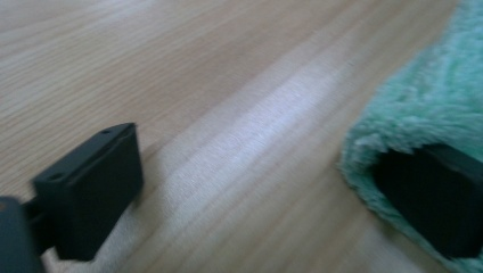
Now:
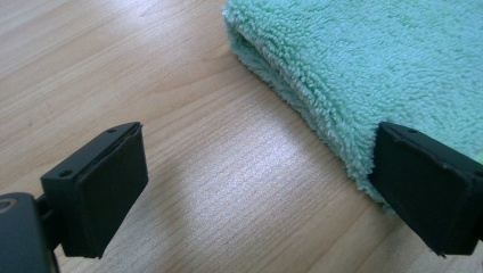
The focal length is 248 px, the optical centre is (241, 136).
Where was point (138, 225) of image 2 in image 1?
[45, 94]
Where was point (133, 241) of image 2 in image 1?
[40, 106]
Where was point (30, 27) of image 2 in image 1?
out of view
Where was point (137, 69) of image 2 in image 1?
out of view
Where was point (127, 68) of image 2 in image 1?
out of view
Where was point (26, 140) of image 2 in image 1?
out of view
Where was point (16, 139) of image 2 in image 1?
out of view
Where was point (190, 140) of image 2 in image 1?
[103, 29]
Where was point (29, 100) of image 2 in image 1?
out of view
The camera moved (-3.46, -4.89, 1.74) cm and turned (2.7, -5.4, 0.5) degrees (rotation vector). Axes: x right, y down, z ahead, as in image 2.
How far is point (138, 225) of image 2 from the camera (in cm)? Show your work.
In image 1: (45, 94)
Lens distortion: small
Without the rotation = (45, 94) rotated by (-2.7, 5.4, -0.5) degrees = (81, 110)
Parallax in y = 110 - 225 = -115 px
Pixels from centre = 110 - 136 = -26 px
Depth = (focal length * move down - pixels from centre * move ahead) / parallax = (248 * (-4.89) - (-26) * 1.74) / (-115) = (-1212.72 - (-45.24)) / (-115) = -1167.48 / (-115) = 10.2 cm
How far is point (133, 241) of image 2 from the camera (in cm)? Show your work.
In image 1: (40, 106)
Lens distortion: small
Without the rotation = (40, 106) rotated by (-2.7, 5.4, -0.5) degrees = (77, 121)
Parallax in y = 121 - 241 = -120 px
Pixels from centre = 121 - 136 = -15 px
Depth = (focal length * move down - pixels from centre * move ahead) / parallax = (248 * (-4.89) - (-15) * 1.74) / (-120) = (-1212.72 - (-26.1)) / (-120) = -1186.62 / (-120) = 9.9 cm
